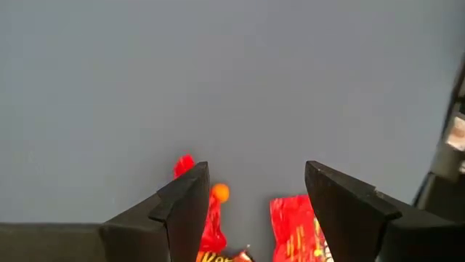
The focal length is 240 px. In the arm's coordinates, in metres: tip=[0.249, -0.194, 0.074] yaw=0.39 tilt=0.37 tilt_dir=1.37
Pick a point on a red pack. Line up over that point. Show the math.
Red pack: pixel (301, 243)
Spot straight below the gripper: (226, 152)
Gap right in the picture ≈ 0.059 m
Gap up in the picture ≈ -0.075 m
Picture right, in the arm's axes = (cos(yaw), sin(yaw)) = (cos(0.39), sin(0.39)) = (0.925, 0.380)
Picture up, in the arm's axes = (-sin(yaw), cos(yaw)) = (-0.380, 0.925)
Move = gap right × picture right + gap up × picture up = 0.059 × (0.925, 0.380) + (-0.075) × (-0.380, 0.925) = (0.083, -0.047) m
Goal = tip + move = (0.249, -0.194) + (0.083, -0.047) = (0.332, -0.241) m
Distance to move = √(0.083² + (-0.047)²) = 0.095 m
Lined up before the move (within 0.02 m)? 0.095 ≥ 0.02, so no
